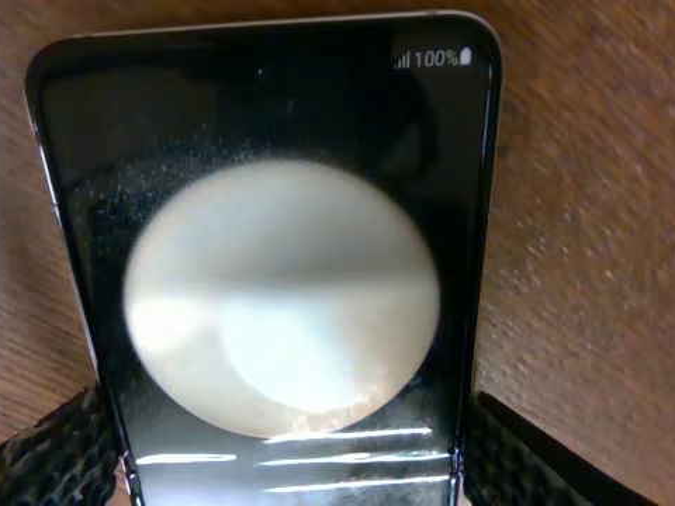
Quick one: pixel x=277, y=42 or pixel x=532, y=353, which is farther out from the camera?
pixel x=532, y=353

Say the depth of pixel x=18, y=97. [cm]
7.3

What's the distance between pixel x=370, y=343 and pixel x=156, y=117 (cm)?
5.5

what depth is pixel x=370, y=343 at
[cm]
8.7

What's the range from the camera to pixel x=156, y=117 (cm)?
7.3

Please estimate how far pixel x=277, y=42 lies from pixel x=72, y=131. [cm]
3.7

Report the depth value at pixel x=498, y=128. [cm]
8.3

